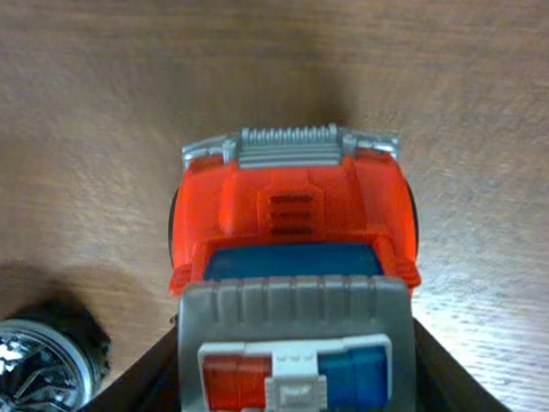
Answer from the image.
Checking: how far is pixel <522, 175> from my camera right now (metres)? Approximately 0.134 metres
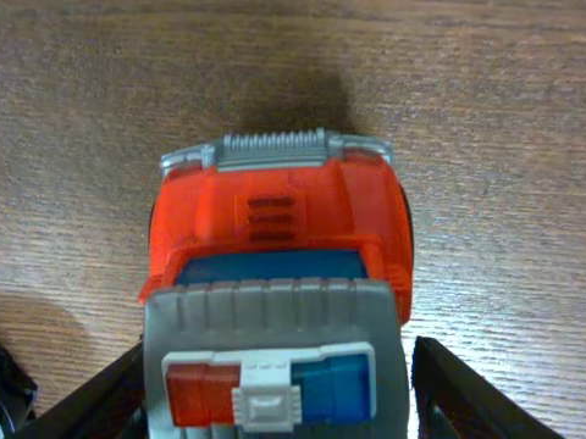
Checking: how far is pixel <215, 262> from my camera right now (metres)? Approximately 0.077 metres
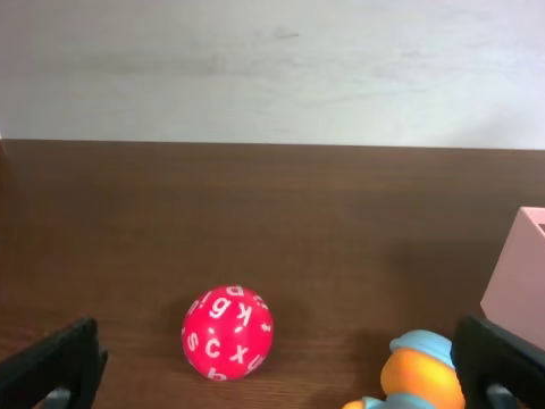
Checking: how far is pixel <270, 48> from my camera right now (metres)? Approximately 0.555 metres
